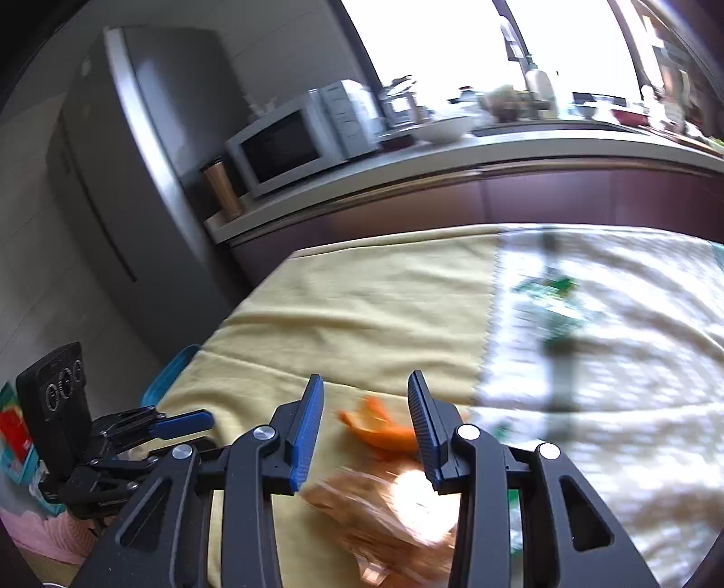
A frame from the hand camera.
Pixel (235, 214) and pixel (372, 430) differ in depth, and the closer of them is pixel (372, 430).
Measured from the camera, pixel (441, 153) is 19.6 inches away.
Pixel (205, 124) is at a depth of 27.7 inches.
Measured point to point, pixel (235, 214) and pixel (352, 149) are 15.9 inches apart.
The picture puts pixel (470, 238) at a depth of 13.4 inches.
Taking depth into account, pixel (372, 430) and pixel (205, 124) are 42.8 inches apart.
